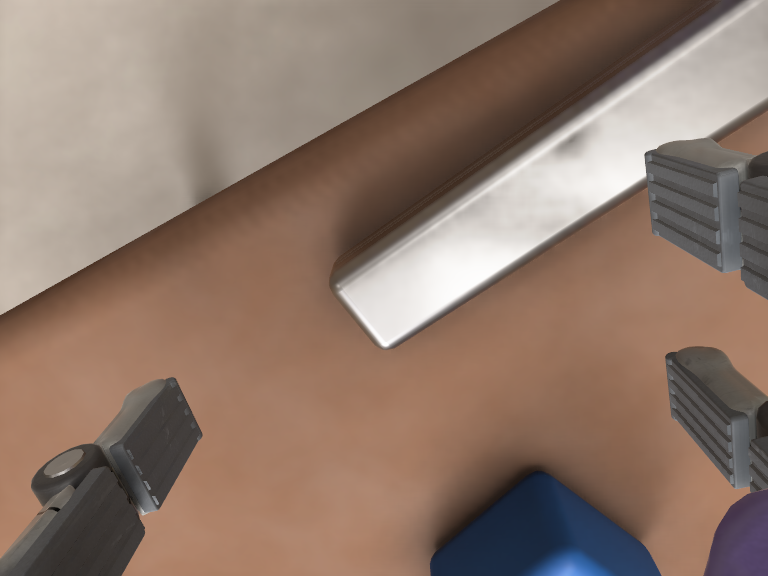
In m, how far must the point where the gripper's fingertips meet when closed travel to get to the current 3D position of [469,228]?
0.050

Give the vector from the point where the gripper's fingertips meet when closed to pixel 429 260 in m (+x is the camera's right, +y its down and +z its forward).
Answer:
(0.008, -0.026, 0.032)

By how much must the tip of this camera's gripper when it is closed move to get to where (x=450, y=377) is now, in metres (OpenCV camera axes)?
(0.020, 0.020, 0.079)

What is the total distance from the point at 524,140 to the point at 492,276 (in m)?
0.044

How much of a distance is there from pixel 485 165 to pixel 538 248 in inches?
1.26

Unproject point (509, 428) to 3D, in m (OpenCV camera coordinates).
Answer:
(0.054, 0.060, 0.234)

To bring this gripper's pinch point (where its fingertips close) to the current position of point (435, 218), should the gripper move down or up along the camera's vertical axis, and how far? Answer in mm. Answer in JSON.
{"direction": "up", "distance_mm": 40}

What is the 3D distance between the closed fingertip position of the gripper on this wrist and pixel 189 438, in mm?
65

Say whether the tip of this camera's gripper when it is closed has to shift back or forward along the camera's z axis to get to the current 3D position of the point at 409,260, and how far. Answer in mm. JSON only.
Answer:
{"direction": "forward", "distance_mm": 33}

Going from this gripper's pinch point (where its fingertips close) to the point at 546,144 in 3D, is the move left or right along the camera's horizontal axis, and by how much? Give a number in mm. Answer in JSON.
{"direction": "right", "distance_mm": 42}

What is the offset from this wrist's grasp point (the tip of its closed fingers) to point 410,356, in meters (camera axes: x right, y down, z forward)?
(0.003, 0.011, 0.076)

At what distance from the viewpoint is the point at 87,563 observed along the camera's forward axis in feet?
0.345

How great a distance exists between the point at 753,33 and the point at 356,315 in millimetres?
143

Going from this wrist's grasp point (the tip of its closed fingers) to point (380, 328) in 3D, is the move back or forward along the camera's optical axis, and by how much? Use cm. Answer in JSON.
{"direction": "forward", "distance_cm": 4.2}

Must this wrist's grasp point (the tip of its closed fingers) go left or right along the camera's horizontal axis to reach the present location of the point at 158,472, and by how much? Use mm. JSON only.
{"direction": "left", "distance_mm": 62}

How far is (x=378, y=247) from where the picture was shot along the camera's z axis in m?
0.180

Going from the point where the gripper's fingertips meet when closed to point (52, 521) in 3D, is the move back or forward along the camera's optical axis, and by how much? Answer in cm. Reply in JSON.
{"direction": "back", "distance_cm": 4.3}

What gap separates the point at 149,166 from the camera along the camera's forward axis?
3.260 feet

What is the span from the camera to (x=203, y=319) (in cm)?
21.7

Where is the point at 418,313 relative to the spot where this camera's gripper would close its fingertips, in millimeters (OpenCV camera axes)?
(4, -9, 40)
